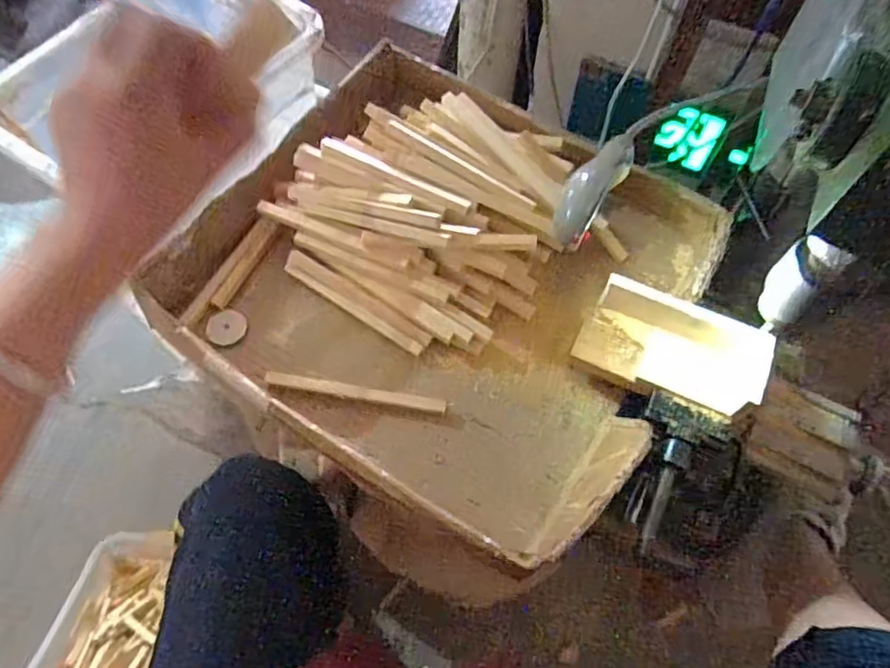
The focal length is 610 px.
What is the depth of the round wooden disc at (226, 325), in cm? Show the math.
Endpoints: (205, 328), (247, 328)
Real size ≈ 3.9 cm
Apparent size = 247 - 205 = 42 px
Depth = focal length · real size / apparent size = 610 · 3.9 / 42 = 56.6 cm
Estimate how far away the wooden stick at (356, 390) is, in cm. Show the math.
Endpoints: (264, 378), (446, 409)
Real size ≈ 16.3 cm
Apparent size = √((446 - 264)² + (409 - 378)²) = 185 px
Depth = focal length · real size / apparent size = 610 · 16.3 / 185 = 53.7 cm
